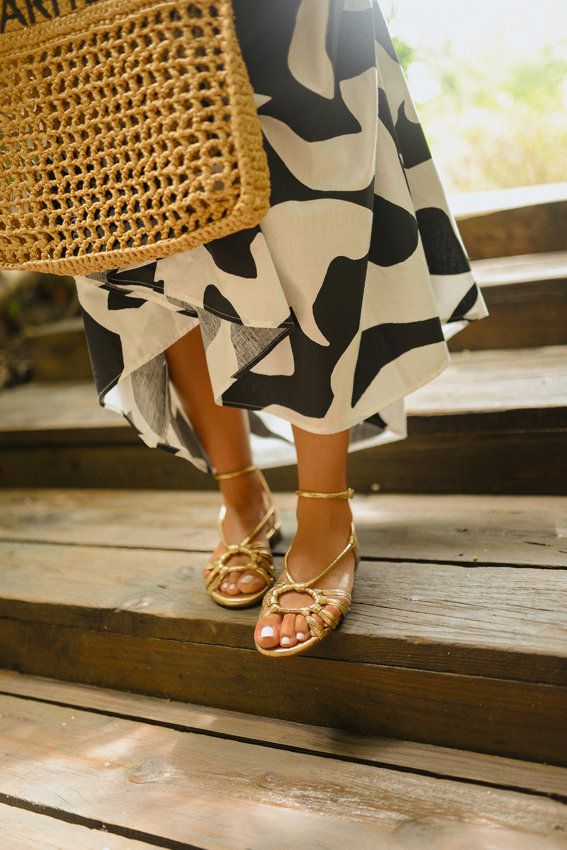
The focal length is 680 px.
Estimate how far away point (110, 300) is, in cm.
73.0
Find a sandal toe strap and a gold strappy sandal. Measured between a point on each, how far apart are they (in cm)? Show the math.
Sandal toe strap: at (308, 609), depth ~ 67.0 cm
Gold strappy sandal: at (314, 592), depth ~ 68.7 cm
Gap across the image ~ 1.4 cm
Depth gap = 68.7 - 67.0 = 1.7 cm
Total distance = sqrt(gap across the image**2 + depth gap**2) = sqrt(1.4**2 + 1.7**2) = 2.2 cm
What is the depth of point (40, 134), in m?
0.57
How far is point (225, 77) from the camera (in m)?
0.50
